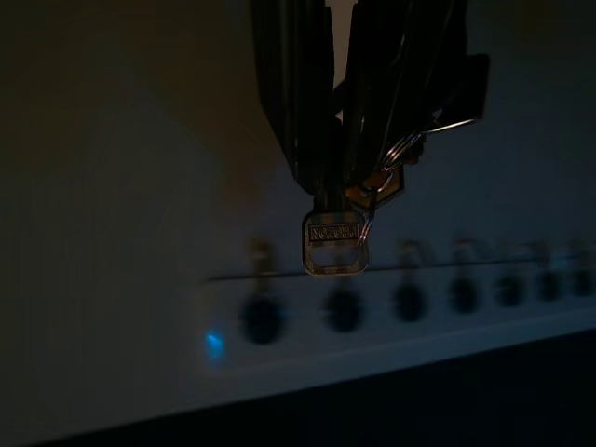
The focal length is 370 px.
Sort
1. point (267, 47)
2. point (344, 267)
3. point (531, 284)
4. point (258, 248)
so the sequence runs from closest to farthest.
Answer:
point (267, 47)
point (344, 267)
point (258, 248)
point (531, 284)

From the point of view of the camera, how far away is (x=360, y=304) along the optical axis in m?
0.173

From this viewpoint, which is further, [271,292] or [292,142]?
[271,292]

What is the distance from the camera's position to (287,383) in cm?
15.3

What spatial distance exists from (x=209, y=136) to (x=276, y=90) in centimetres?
7.8

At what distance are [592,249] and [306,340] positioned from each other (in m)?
0.222

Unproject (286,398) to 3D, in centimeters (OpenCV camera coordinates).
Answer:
(-0.5, 7.1, 15.6)

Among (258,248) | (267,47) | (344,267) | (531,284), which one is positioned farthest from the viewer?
(531,284)

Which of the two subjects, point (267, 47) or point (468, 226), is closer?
point (267, 47)

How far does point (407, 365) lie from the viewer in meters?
0.181

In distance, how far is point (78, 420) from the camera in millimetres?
121

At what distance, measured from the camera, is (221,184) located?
0.486 ft

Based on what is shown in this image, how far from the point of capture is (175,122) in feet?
0.464

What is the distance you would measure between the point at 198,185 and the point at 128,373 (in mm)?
72

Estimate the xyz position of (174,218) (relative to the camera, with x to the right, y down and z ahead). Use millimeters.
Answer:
(-47, -5, 141)

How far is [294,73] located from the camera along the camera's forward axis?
7.0 cm

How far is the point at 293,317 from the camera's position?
15.9 cm

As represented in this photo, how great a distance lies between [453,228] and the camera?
19.9 centimetres

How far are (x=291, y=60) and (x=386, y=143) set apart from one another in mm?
28

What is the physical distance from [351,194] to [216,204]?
0.061 meters

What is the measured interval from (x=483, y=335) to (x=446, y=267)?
0.154ft

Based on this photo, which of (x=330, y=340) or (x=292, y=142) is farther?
(x=330, y=340)

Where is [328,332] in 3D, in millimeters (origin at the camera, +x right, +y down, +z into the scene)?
(14, 46, 165)
